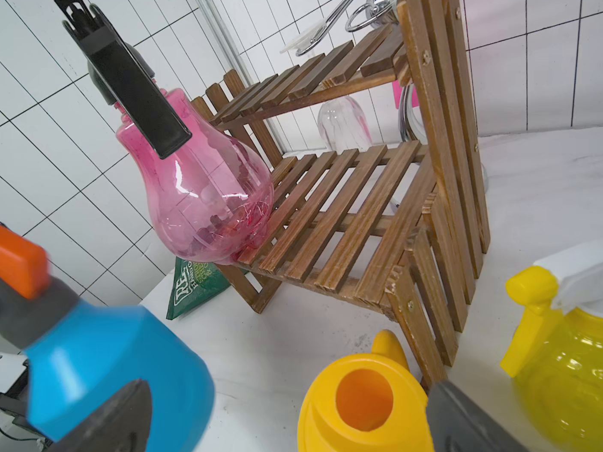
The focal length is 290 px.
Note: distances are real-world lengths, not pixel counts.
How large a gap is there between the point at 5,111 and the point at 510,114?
0.965 metres

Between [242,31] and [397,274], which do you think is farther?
[242,31]

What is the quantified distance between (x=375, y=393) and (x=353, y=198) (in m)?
0.185

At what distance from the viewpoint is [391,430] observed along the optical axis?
0.179 m

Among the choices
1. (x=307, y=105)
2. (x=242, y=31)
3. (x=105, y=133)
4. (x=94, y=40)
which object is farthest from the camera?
(x=242, y=31)

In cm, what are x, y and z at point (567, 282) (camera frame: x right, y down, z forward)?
(12.1, 2.4, 13.4)

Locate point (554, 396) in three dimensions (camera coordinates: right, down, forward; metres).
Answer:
(0.167, 0.105, 0.194)

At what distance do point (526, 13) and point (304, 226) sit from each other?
45.2cm

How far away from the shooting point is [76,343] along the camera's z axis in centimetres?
20.7

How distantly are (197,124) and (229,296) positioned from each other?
0.361 m

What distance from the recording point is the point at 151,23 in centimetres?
71.8

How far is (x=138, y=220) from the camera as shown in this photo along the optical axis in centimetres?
74.8

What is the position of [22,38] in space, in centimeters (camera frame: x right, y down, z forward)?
(-55.9, -35.1, 56.1)

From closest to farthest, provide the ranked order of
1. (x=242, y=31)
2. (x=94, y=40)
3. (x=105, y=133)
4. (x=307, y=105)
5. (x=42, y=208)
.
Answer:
(x=94, y=40) → (x=307, y=105) → (x=42, y=208) → (x=105, y=133) → (x=242, y=31)

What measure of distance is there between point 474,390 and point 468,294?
91 mm

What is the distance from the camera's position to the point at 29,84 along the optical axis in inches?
22.62

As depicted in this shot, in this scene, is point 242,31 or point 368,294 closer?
point 368,294

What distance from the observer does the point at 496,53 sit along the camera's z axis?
1.605 feet

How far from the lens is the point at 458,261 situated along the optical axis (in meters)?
0.290

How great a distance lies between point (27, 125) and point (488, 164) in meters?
0.890

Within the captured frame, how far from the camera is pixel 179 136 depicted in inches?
8.26

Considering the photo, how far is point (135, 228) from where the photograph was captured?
0.744 metres
